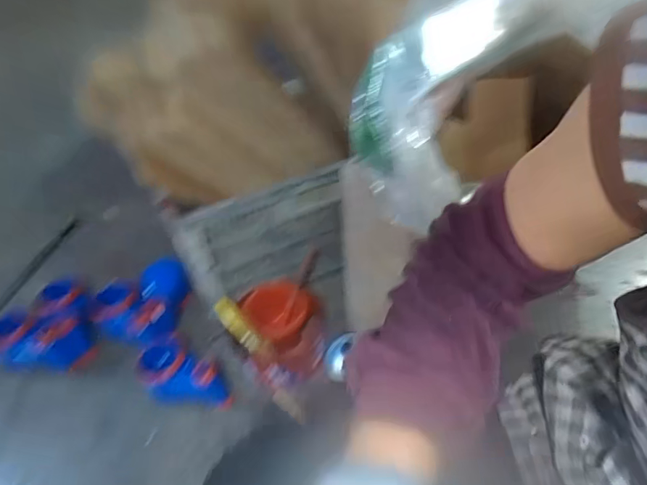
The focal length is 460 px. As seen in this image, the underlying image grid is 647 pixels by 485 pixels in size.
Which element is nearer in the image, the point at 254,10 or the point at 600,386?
the point at 600,386

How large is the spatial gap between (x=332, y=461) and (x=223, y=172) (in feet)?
1.446

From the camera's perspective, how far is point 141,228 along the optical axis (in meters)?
1.097

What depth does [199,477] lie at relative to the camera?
0.672 metres

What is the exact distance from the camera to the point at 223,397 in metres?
0.745

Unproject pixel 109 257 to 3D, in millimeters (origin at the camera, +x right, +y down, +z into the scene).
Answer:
(-511, 35, 1101)

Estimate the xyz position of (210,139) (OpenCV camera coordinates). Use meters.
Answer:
(-0.158, -0.144, 0.646)

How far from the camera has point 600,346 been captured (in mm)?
374

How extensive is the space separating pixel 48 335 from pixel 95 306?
0.082 m

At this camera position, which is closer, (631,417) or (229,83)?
(631,417)

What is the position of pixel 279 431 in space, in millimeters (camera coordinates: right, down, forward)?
(-39, 170, 415)

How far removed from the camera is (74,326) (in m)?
0.782

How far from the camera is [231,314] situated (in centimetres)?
75.2

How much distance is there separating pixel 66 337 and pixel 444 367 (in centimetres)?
71.1

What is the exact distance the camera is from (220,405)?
0.742 meters

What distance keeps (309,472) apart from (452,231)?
0.803 ft

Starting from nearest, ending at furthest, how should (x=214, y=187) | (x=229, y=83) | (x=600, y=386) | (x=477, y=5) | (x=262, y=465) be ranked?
(x=600, y=386) < (x=262, y=465) < (x=477, y=5) < (x=229, y=83) < (x=214, y=187)

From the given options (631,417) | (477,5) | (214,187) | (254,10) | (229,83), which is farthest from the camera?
(254,10)

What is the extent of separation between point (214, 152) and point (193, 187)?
68 millimetres

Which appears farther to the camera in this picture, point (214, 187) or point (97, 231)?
point (97, 231)

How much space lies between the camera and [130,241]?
110.2 cm

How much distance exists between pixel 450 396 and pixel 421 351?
0.031m

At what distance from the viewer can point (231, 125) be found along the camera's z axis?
2.098ft
